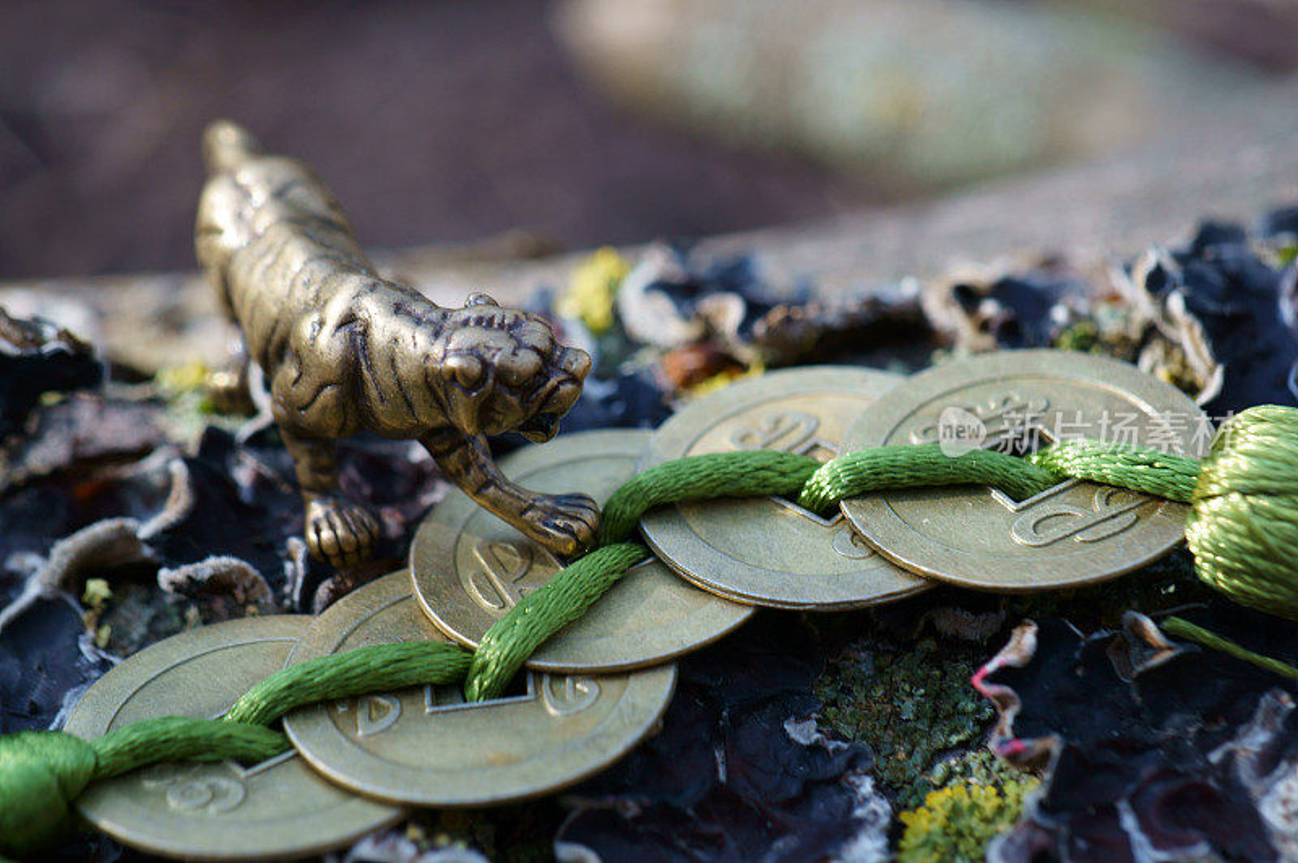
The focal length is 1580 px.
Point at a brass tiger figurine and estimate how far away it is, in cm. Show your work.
Location: (377, 354)
Edges: (205, 192), (588, 545)
Span in the image = √((588 − 205)² + (545 − 192)²) = 521 px
Physical span ≈ 3.5 cm
Depth = focal length × physical span / span in the image = 1580 × 3.5 / 521 = 10.6 cm
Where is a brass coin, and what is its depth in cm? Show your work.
Location: (456, 729)
Edges: (294, 712), (648, 732)
Span in the image = √((648 − 294)² + (732 − 712)²) = 355 px
Physical span ≈ 2.2 cm
Depth = focal length × physical span / span in the image = 1580 × 2.2 / 355 = 9.8 cm
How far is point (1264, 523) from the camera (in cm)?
9.7
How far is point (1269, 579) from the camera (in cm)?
9.8
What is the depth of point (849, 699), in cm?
10.4
